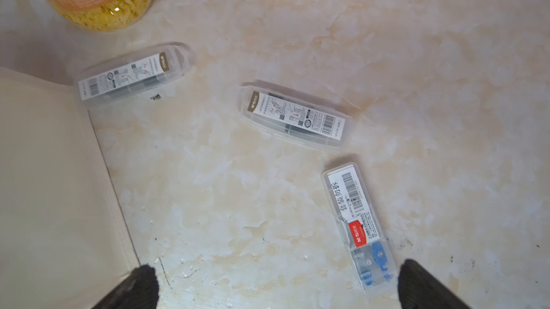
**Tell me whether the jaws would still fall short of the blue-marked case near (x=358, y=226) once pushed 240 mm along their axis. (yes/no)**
No.

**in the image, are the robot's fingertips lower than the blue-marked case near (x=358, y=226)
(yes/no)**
Yes.

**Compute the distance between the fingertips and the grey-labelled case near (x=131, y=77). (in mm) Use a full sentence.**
Measured at the fingertips, my distance to the grey-labelled case near (x=131, y=77) is 306 mm.

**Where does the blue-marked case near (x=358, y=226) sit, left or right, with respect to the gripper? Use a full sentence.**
In the photo, the blue-marked case near (x=358, y=226) is found to the right of the gripper.

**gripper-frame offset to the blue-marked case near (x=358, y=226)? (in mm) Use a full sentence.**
Measured from the fingertips in the tool frame, the blue-marked case near (x=358, y=226) lies 85 mm to the right, 113 mm down and 140 mm forward.

